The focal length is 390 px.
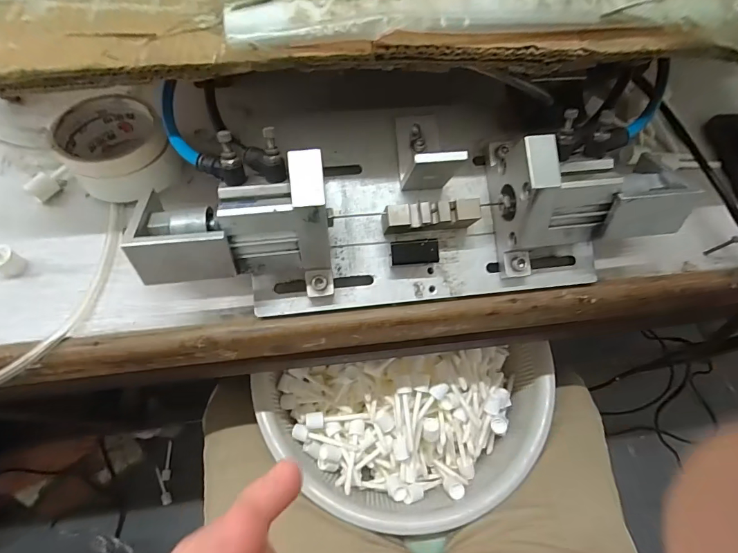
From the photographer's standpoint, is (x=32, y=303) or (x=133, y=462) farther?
(x=133, y=462)

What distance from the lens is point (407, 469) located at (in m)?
0.467

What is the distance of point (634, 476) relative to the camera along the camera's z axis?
3.300 ft

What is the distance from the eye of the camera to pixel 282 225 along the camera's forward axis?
25.2 centimetres

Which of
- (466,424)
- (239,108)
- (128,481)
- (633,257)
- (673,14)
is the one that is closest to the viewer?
(673,14)

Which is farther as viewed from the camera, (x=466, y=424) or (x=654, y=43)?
(x=466, y=424)

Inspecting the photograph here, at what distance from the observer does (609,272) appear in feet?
1.171

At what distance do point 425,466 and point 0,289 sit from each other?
470 millimetres

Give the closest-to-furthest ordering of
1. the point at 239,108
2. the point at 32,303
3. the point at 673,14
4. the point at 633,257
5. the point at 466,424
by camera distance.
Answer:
the point at 673,14 → the point at 32,303 → the point at 633,257 → the point at 239,108 → the point at 466,424

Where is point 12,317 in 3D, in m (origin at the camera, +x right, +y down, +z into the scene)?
(-0.276, 0.032, 0.302)

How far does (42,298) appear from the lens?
31.2 cm

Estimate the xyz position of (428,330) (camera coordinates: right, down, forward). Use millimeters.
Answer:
(52, 48, 343)

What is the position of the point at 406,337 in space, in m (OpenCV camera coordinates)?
(0.033, 0.055, 0.349)

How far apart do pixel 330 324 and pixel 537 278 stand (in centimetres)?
17.4

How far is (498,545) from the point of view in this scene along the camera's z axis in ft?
1.269

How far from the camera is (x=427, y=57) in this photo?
9.29 inches

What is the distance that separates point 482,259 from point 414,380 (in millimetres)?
195

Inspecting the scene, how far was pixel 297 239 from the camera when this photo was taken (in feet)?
0.855

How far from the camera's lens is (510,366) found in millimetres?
527

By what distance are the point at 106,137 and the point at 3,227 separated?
117 millimetres

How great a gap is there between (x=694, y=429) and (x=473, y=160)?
1197mm

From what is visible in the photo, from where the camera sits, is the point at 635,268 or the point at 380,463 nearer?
the point at 635,268

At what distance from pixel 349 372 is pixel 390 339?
0.119 metres
